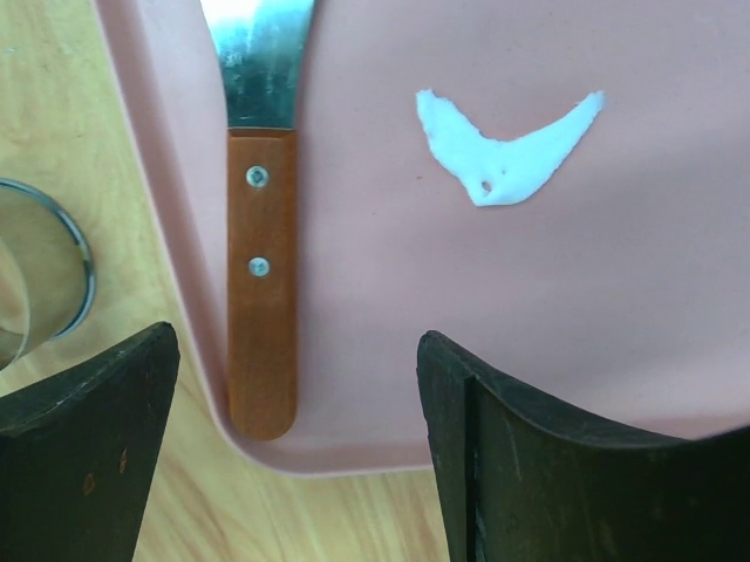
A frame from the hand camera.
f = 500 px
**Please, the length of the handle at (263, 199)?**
That's around 115 millimeters.

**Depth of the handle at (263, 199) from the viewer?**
The depth is 165 millimeters.

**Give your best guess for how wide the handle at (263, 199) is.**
Maybe 24 millimeters.

